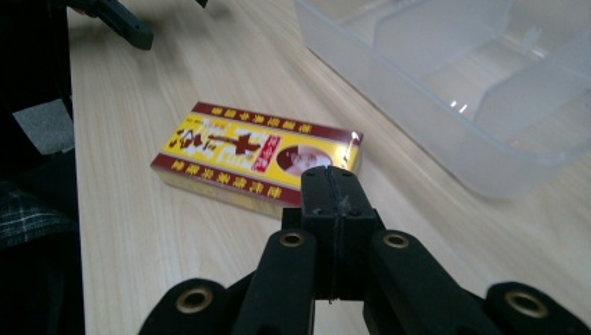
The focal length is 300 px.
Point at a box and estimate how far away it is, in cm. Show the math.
Pixel: (237, 155)
Edge pixels: (246, 207), (263, 115)
Apparent size = √((263 − 246)² + (207 − 115)²) = 94 px
Real size ≈ 6.0 cm
Distance from the camera = focal length × real size ÷ apparent size = 300 × 6.0 ÷ 94 = 19.1 cm
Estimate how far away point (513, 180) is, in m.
0.141
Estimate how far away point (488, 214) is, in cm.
16.6
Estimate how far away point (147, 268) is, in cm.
17.4
